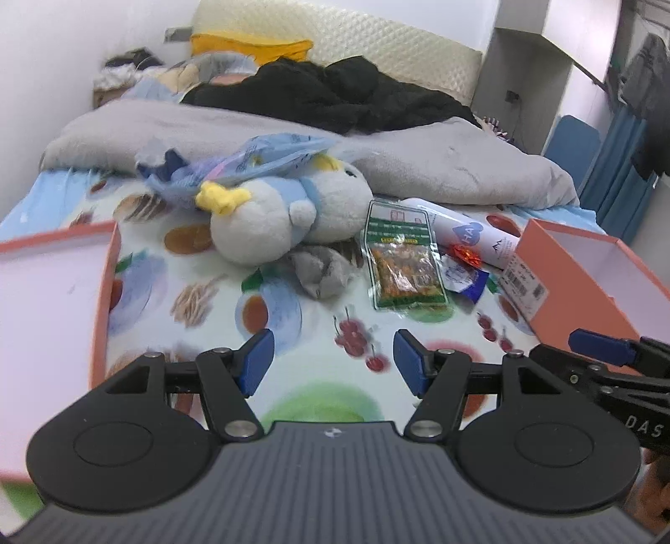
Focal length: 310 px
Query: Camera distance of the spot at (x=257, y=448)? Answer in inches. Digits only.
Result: 2.1
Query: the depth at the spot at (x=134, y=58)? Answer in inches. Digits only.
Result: 45.7
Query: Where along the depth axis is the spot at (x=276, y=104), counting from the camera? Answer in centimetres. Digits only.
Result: 62.2
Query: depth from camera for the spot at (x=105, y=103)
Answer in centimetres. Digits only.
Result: 111.8
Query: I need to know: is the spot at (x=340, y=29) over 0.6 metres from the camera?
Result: yes
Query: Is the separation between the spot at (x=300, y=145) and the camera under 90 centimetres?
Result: yes
